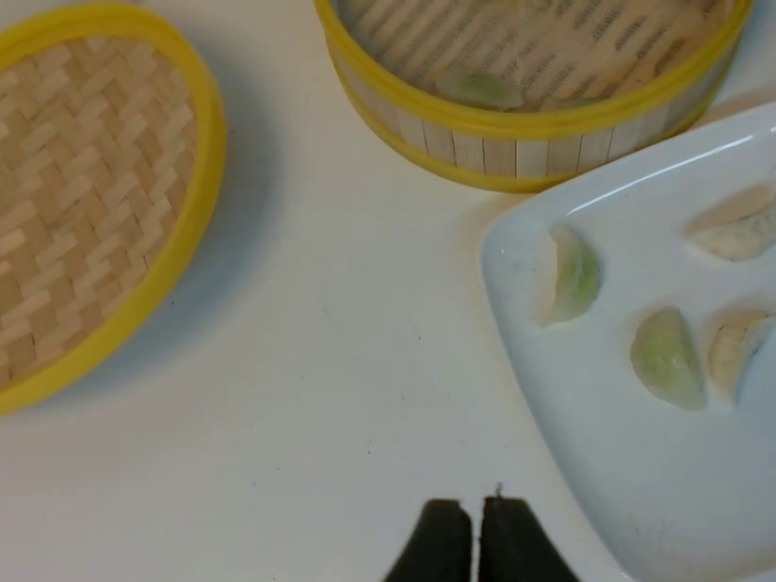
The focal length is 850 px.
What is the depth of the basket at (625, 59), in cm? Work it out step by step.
Actual span ≈ 21.5 cm
Edges: (347, 96), (714, 96)
Span in pixels = 714 - 347 = 367 px
Depth = focal length * actual span / span in pixels = 850 * 21.5 / 367 = 49.8 cm
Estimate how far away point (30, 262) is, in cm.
49.0
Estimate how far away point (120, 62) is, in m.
0.505
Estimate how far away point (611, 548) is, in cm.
42.8
